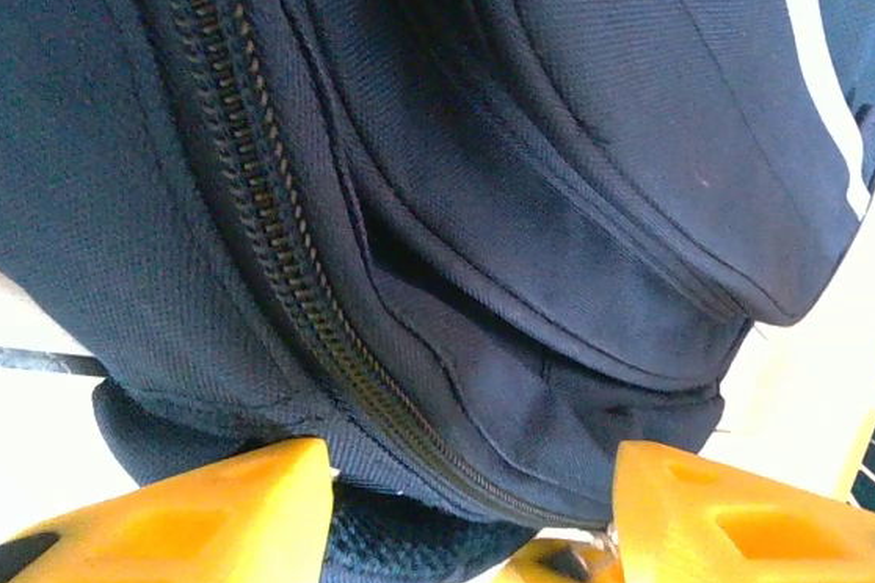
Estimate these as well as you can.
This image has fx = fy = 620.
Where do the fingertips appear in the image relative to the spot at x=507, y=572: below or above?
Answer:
The fingertips appear above the spot at x=507, y=572 in the image.
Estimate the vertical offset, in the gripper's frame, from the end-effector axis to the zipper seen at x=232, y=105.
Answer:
5.4 cm up relative to the gripper axis.
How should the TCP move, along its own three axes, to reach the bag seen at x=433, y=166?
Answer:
It's 0.7 cm to the left, 3.7 cm up and 3.1 cm forward.
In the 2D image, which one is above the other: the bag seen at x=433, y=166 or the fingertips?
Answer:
In the 2D image, the bag seen at x=433, y=166 is above the fingertips.
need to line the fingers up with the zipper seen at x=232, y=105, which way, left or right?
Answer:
The zipper seen at x=232, y=105? left.
